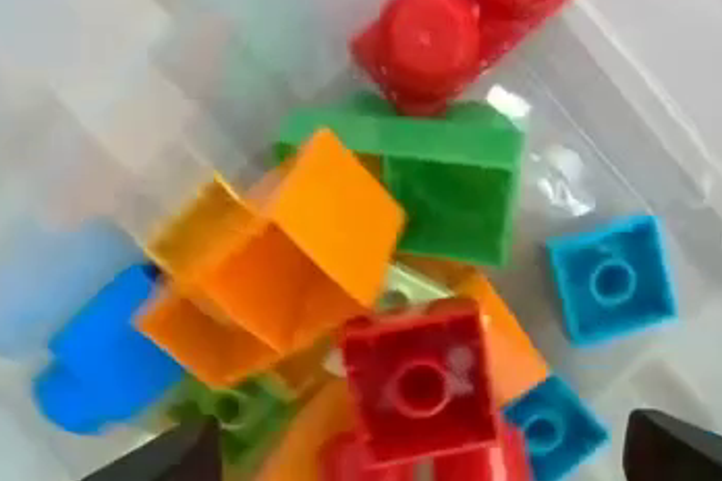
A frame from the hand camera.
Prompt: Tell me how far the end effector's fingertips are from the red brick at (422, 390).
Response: approx. 4.2 cm

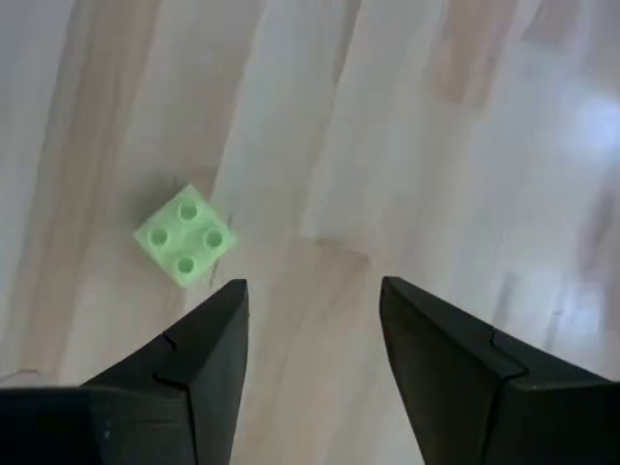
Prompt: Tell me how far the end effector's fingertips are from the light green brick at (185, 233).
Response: approx. 8.9 cm

